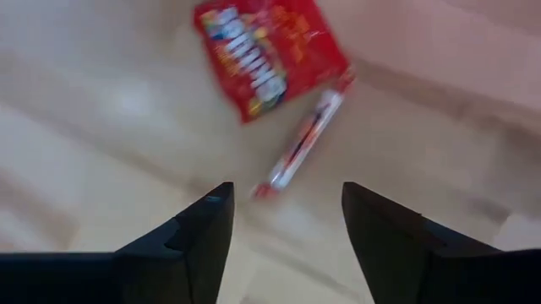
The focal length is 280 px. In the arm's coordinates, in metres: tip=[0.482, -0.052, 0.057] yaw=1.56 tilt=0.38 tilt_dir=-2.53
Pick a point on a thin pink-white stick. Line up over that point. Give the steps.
Thin pink-white stick: at (303, 139)
Where the gripper would land: (310, 175)
Gap right in the image ≈ -0.004 m
Gap up in the image ≈ 0.023 m
Image right, in the arm's axes = (cos(yaw), sin(yaw)) = (cos(1.56), sin(1.56)) = (0.011, 1.000)
Image up, in the arm's axes = (-sin(yaw), cos(yaw)) = (-1.000, 0.011)
Move = gap right × image right + gap up × image up = -0.004 × (0.011, 1.000) + 0.023 × (-1.000, 0.011) = (-0.023, -0.004) m
Target = tip + move = (0.482, -0.052) + (-0.023, -0.004) = (0.459, -0.056) m
Distance to move = √((-0.023)² + (-0.004)²) = 0.023 m
Lined up already (within 0.02 m)? 0.023 ≥ 0.02, so no
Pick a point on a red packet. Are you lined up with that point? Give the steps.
Red packet: at (270, 55)
Where the gripper would land: (310, 175)
Gap right in the image ≈ -0.023 m
Gap up in the image ≈ 0.073 m
Image right, in the arm's axes = (cos(yaw), sin(yaw)) = (cos(1.56), sin(1.56)) = (0.011, 1.000)
Image up, in the arm's axes = (-sin(yaw), cos(yaw)) = (-1.000, 0.011)
Move = gap right × image right + gap up × image up = -0.023 × (0.011, 1.000) + 0.073 × (-1.000, 0.011) = (-0.073, -0.022) m
Target = tip + move = (0.482, -0.052) + (-0.073, -0.022) = (0.409, -0.074) m
Distance to move = √((-0.073)² + (-0.022)²) = 0.076 m
Lined up (within 0.02 m)? 0.076 ≥ 0.02, so no
